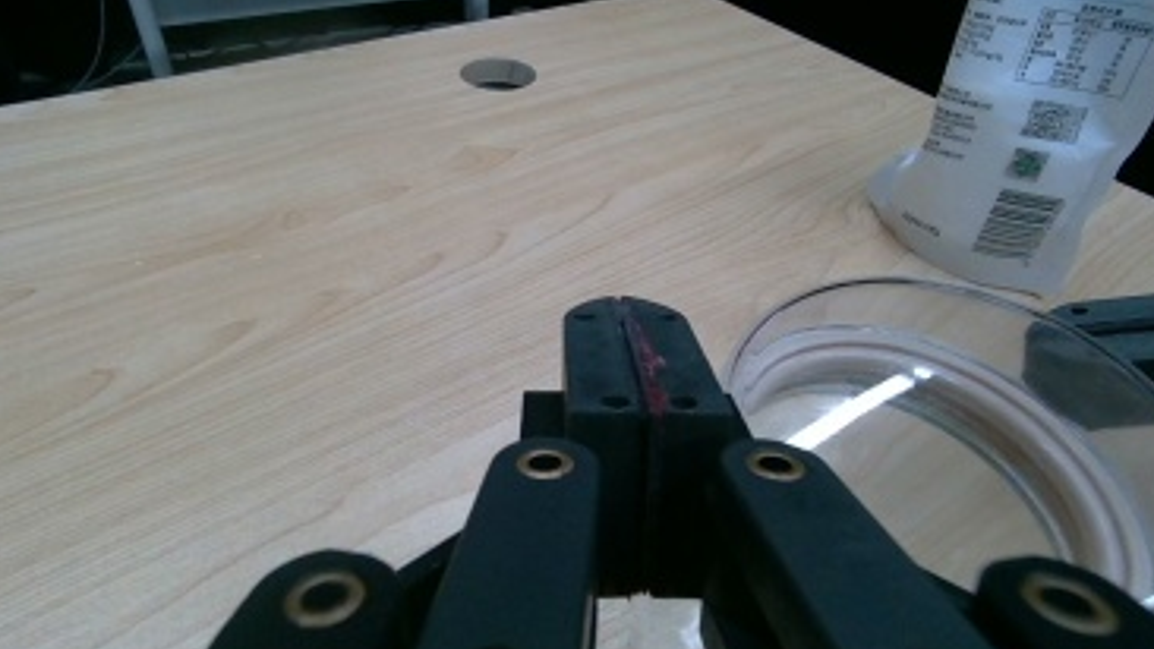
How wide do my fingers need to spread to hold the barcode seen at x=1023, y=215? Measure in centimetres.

That'd be about 2.4 cm.

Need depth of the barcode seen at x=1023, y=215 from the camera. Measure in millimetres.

Approximately 293 mm.

